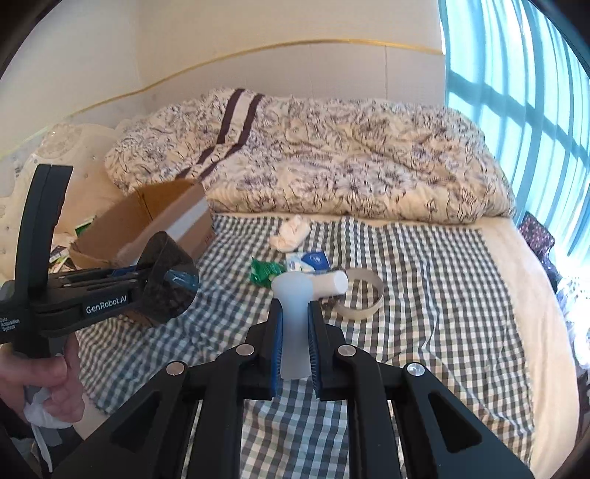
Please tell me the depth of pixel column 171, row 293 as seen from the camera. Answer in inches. 6.7 inches
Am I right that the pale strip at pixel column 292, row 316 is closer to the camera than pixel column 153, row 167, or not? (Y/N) Y
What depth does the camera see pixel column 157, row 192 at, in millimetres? 463 millimetres
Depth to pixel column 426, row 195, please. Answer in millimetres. 434 millimetres
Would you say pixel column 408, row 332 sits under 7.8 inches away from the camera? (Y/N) N
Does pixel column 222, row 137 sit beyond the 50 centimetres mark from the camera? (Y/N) Y
